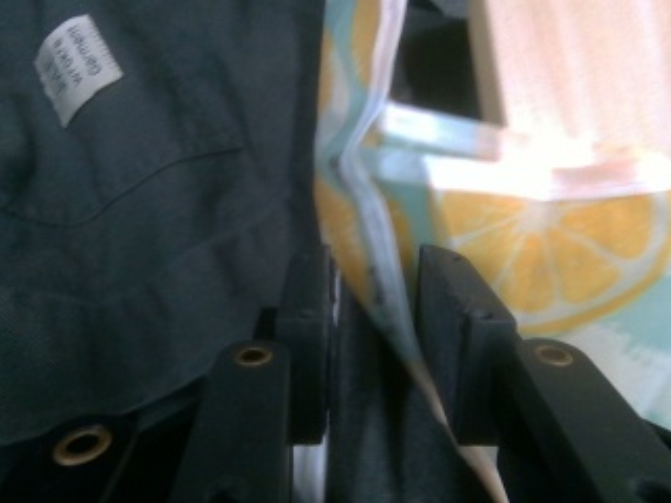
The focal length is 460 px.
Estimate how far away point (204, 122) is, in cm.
16.3
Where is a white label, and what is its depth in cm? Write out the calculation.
Position in the image: (80, 51)
Opposite edges: (44, 86), (108, 49)
Apparent span = sqrt((108 - 44)**2 + (86 - 49)**2) = 74 px
True span ~ 2.5 cm
Distance = focal length * true span / apparent span = 460 * 2.5 / 74 = 15.5 cm
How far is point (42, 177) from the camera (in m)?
0.147
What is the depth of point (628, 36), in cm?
12.0
